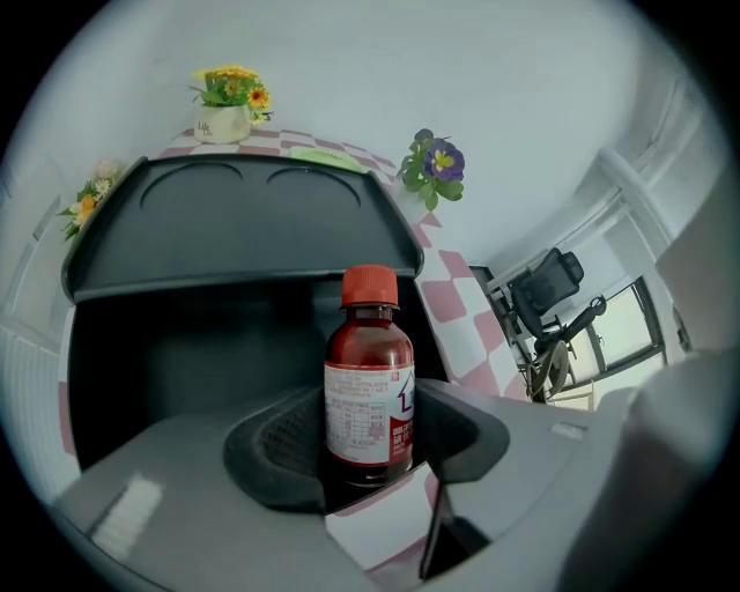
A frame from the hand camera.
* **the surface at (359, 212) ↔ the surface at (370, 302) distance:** 4.1 in.
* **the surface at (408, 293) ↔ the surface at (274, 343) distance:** 4.5 in.
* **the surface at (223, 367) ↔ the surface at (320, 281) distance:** 3.6 in.
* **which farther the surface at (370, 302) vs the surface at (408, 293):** The surface at (408, 293).
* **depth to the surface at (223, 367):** 3.7 in.
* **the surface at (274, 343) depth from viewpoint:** 4.7 in.
